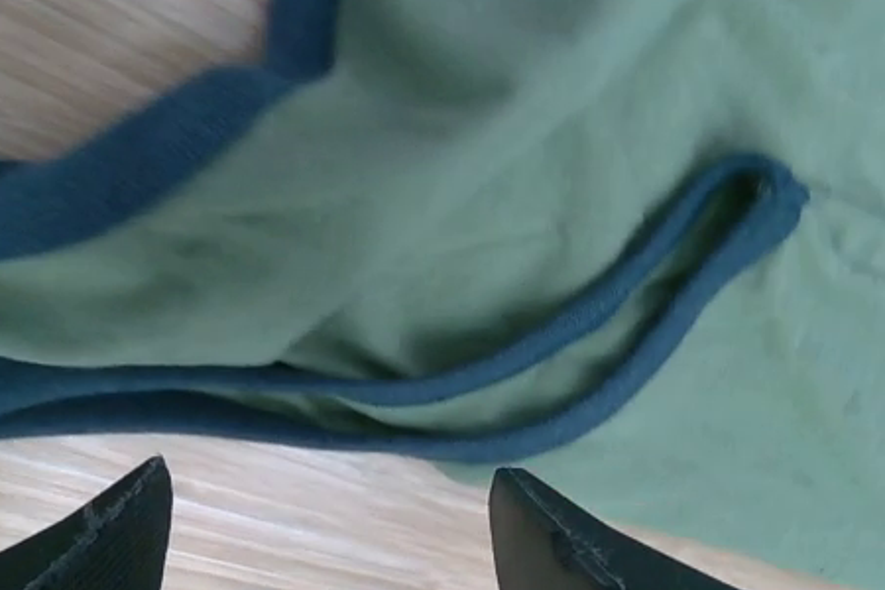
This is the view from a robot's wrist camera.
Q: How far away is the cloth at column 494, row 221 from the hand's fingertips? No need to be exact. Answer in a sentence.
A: The distance separating the cloth from the fingertips is 0.11 m.
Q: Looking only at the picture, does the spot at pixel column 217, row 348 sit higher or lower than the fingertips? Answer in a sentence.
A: In the picture, the spot at pixel column 217, row 348 appears higher than the fingertips.
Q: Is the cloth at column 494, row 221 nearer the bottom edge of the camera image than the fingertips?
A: No.
